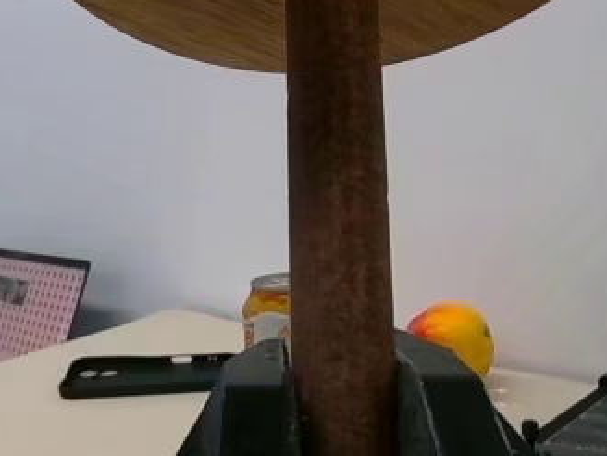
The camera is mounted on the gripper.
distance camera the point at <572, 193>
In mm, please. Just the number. 610
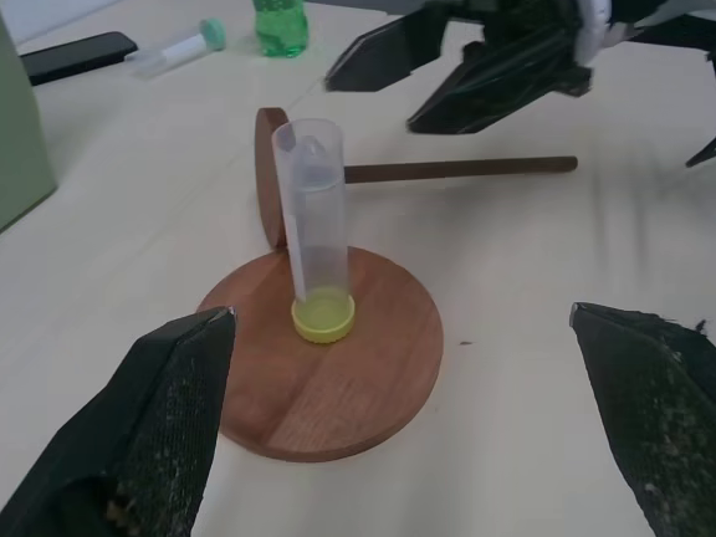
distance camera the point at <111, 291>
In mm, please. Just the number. 312
